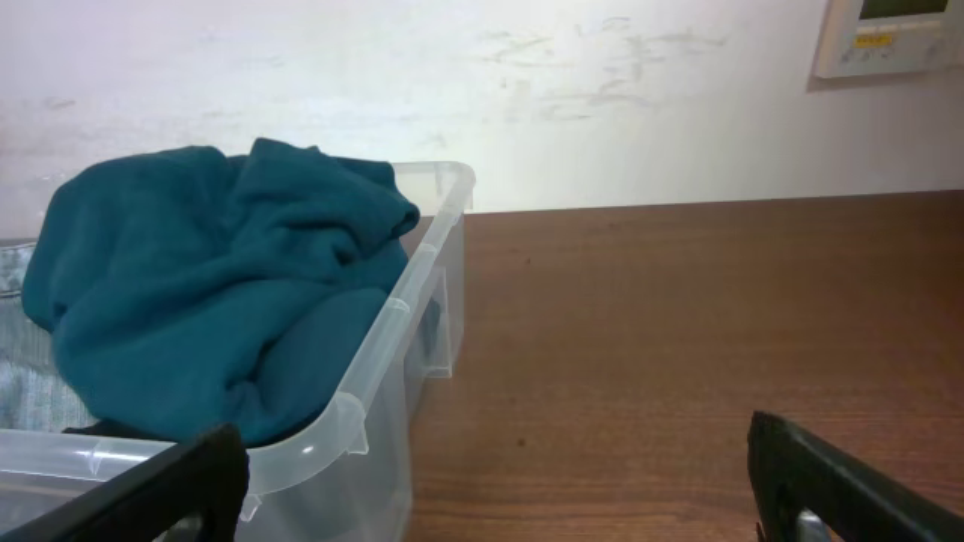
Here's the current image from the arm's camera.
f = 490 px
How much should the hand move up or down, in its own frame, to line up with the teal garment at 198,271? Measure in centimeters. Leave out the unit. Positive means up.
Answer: -2.2
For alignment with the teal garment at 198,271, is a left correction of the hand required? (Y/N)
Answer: Y.
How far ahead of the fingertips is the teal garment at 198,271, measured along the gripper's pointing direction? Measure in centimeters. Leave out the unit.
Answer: 12.7
